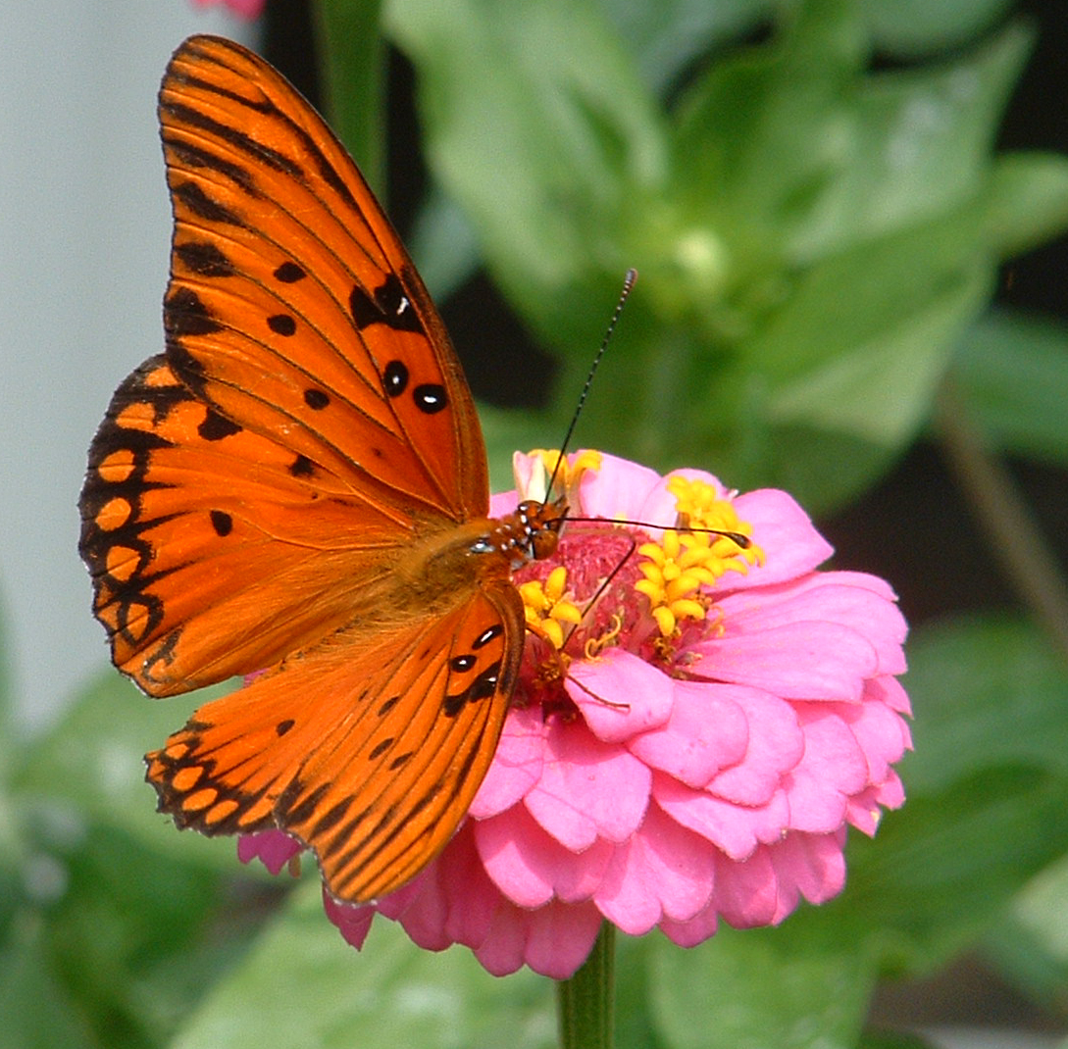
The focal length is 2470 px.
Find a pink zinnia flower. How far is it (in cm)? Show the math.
Position in the image: (667, 730)
Opposite edges: (475, 949), (827, 543)
Size in the image = √((827 − 475)² + (949 − 543)²) = 537 px
Real size ≈ 4.4 cm
Depth = focal length × real size ÷ size in the image = 2470 × 4.4 ÷ 537 = 20.2 cm
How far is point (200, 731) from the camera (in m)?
0.20
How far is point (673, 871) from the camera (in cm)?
19.5
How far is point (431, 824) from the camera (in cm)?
18.1
